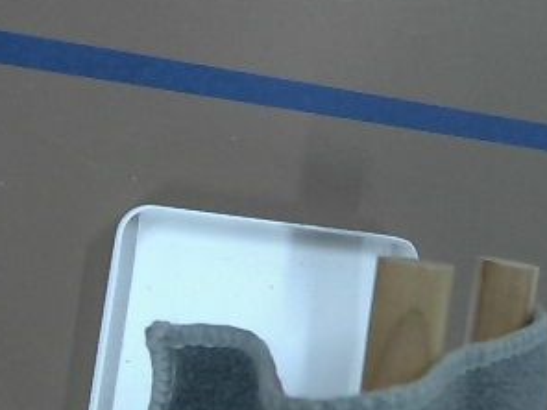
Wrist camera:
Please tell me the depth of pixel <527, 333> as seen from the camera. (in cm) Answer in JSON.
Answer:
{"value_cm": 13.9}
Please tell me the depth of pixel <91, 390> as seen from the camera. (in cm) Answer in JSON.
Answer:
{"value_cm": 27.5}
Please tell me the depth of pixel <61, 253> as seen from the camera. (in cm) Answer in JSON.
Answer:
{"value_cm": 26.9}
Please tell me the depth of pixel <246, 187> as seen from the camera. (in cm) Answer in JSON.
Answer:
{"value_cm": 28.8}
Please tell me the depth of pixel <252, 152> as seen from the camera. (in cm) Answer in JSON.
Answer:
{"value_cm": 28.8}
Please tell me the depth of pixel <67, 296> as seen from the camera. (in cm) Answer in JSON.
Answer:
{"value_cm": 27.1}
